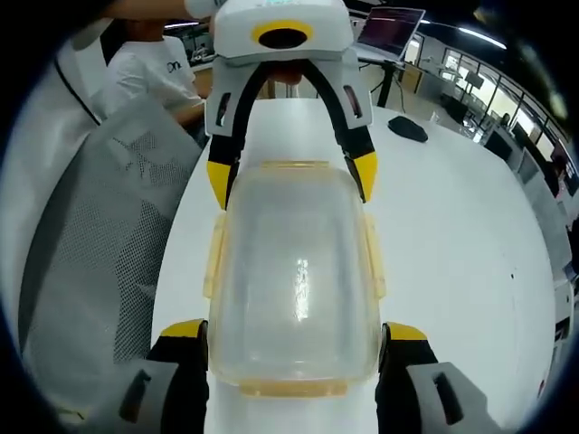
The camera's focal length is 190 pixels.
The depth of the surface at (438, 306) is 166 mm.
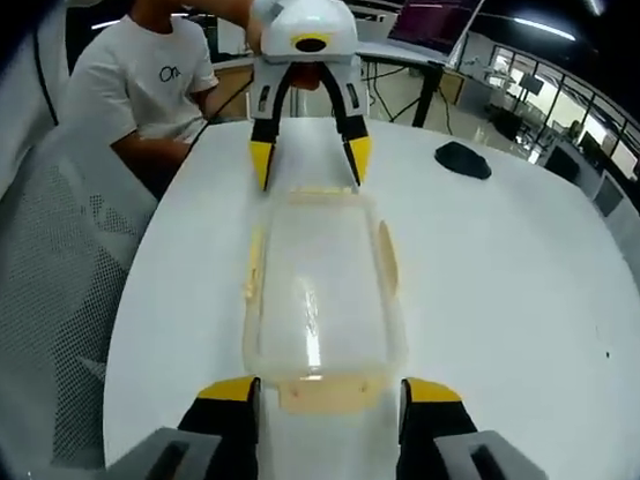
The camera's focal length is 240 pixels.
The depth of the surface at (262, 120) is 206 mm.
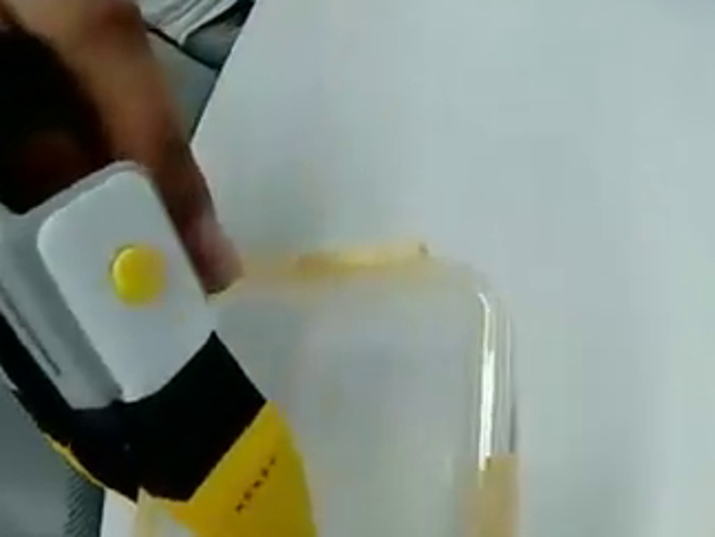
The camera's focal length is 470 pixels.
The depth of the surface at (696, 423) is 142 mm.
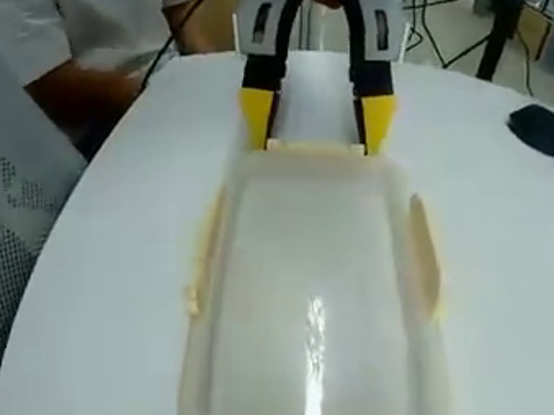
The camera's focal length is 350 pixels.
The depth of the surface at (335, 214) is 202 mm.
